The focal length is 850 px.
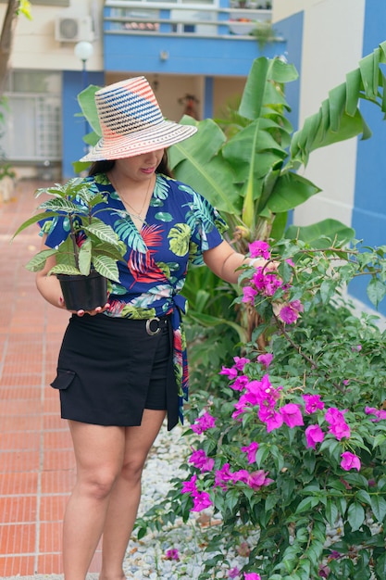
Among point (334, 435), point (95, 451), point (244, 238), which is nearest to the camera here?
point (334, 435)

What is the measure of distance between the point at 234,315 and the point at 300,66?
12.0ft

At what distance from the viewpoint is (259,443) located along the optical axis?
108 inches

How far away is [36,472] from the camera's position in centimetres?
468

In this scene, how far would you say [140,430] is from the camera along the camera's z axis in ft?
9.93

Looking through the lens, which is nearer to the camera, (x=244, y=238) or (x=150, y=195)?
(x=150, y=195)

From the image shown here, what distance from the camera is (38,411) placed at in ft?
18.6

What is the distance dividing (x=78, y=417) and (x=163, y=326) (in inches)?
16.8

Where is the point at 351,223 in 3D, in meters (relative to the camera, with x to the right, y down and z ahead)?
(1.27, -0.53, 6.80)

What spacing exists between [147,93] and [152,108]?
6cm

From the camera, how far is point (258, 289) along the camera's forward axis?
107 inches

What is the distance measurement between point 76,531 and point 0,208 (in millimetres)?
14056

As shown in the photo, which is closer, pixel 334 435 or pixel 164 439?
pixel 334 435

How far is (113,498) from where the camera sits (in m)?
3.13

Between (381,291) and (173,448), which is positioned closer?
(381,291)

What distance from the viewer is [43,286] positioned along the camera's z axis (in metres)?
2.94

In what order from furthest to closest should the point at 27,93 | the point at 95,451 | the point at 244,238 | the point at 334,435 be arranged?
the point at 27,93
the point at 244,238
the point at 95,451
the point at 334,435

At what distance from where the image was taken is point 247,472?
2920 millimetres

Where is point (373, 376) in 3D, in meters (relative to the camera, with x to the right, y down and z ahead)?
(0.58, 0.28, 2.76)

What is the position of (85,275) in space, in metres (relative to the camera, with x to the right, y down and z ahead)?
(-0.33, -0.04, 2.63)

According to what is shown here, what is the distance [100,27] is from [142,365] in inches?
765

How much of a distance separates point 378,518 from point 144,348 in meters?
0.96

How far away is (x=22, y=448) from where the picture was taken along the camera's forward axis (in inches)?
197
